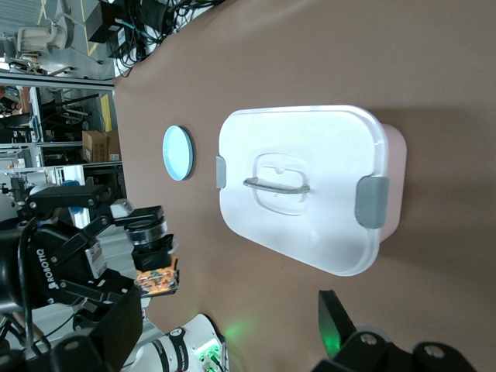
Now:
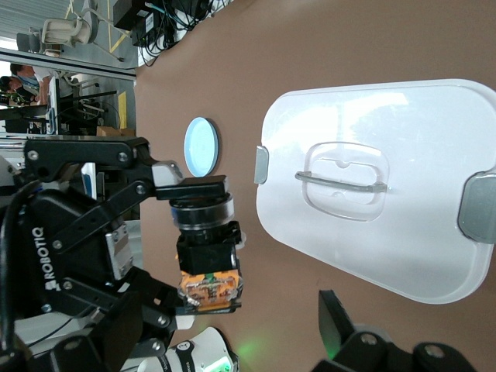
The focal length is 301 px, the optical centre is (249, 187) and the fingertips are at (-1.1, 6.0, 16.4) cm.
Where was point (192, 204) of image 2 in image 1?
[138, 228]
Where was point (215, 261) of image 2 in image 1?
[155, 262]
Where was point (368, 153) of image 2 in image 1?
[296, 162]
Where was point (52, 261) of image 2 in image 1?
[51, 270]
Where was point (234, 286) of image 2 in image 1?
[171, 276]
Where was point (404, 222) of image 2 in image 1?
[322, 215]
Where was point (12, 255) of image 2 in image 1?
[26, 268]
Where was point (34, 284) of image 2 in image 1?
[41, 285]
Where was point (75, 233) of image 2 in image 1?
[65, 251]
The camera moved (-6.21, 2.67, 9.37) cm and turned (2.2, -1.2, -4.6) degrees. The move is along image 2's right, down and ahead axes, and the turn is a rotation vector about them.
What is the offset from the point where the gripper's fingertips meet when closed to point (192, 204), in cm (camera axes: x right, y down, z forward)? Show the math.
Same point in image 1: (138, 228)
Lens distortion: small
Without the rotation = (138, 228) rotated by (-2.2, 1.2, 4.6) degrees = (141, 231)
Disparity in x = 141 - 192 = -51 px
Pixels from centre = 141 - 249 = -108 px
Depth = (focal length * move right - pixels from centre * move ahead) / disparity = (301 * (-6.21) - (-108) * 9.37) / (-51) = (-1869.21 - (-1011.96)) / (-51) = -857.25 / (-51) = 16.8 cm
Right of the camera = (x - centre x) * depth / focal length = (192 - 249) * 16.8 / 301 = -3.2 cm
Down from the camera = (y - centre y) * depth / focal length = (204 - 187) * 16.8 / 301 = 0.9 cm
From the fingertips = (right, down, depth) - fingertips = (-3.2, 0.9, 16.8) - (-1.1, 6.0, 16.4) = (-2.1, -5.1, 0.4) cm
Is that point where the fingertips would close? no
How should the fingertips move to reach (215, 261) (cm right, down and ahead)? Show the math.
Same point in image 1: (155, 262)
Lens distortion: small
Without the rotation = (155, 262) rotated by (-2.2, 1.2, 4.6) degrees = (155, 266)
Disparity in x = 155 - 215 = -60 px
Pixels from centre = 155 - 249 = -94 px
Depth = (focal length * move right - pixels from centre * move ahead) / disparity = (301 * (-6.21) - (-94) * 9.37) / (-60) = (-1869.21 - (-880.78)) / (-60) = -988.43 / (-60) = 16.5 cm
Right of the camera = (x - centre x) * depth / focal length = (215 - 249) * 16.5 / 301 = -1.9 cm
Down from the camera = (y - centre y) * depth / focal length = (261 - 187) * 16.5 / 301 = 4.1 cm
From the fingertips = (right, down, depth) - fingertips = (-1.9, 4.1, 16.5) - (-1.1, 6.0, 16.4) = (-0.8, -1.9, 0.1) cm
Is that point where the fingertips would close? no
